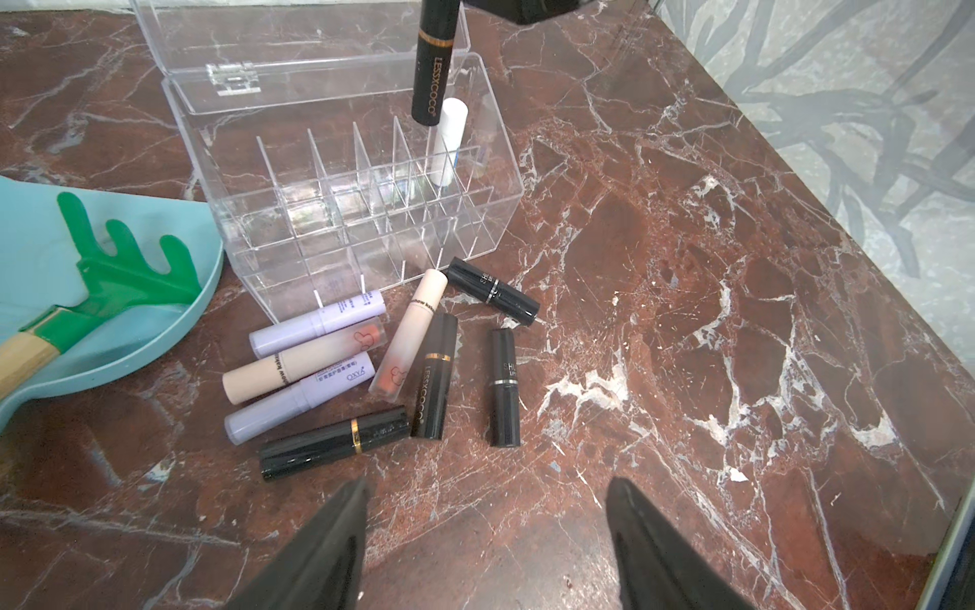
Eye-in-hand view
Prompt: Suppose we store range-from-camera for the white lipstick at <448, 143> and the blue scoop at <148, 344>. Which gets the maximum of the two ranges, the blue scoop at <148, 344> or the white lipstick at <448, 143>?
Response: the white lipstick

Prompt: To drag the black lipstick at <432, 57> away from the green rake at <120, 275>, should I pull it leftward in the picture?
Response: no

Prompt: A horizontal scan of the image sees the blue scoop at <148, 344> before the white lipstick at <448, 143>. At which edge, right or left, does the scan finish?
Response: right

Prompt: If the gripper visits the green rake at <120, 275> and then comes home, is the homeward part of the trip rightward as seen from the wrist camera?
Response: yes

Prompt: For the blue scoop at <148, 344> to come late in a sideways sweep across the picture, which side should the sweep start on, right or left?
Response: right

